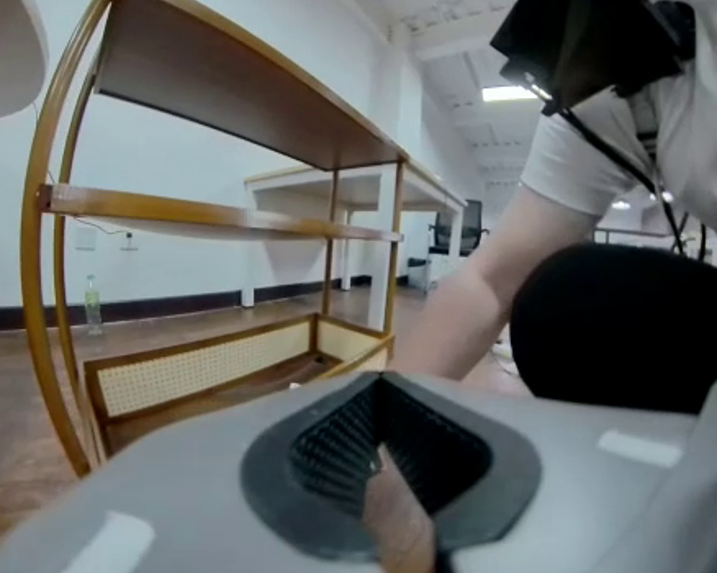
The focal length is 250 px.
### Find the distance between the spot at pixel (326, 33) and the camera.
134 cm.

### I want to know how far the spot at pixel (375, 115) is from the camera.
202 cm.

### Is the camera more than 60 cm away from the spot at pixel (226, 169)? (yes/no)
Yes.

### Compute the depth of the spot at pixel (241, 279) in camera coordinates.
137 cm.

